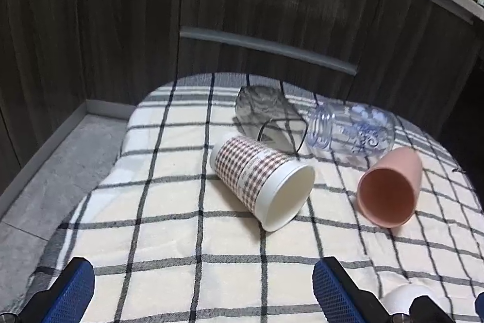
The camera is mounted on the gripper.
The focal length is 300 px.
**right or left: to end up in the horizontal centre of the frame, which way does the pink cup located at column 389, row 190 move?
(1) right
(2) left**
(2) left

**Toward which side of the frame must the pink cup located at column 389, row 190 be moved to get to the white patterned cup located at column 273, row 183? Choose left or right.
(1) right
(2) left**
(2) left

**The white patterned cup located at column 273, row 183 wider than 30 mm?
(1) No
(2) Yes**
(2) Yes

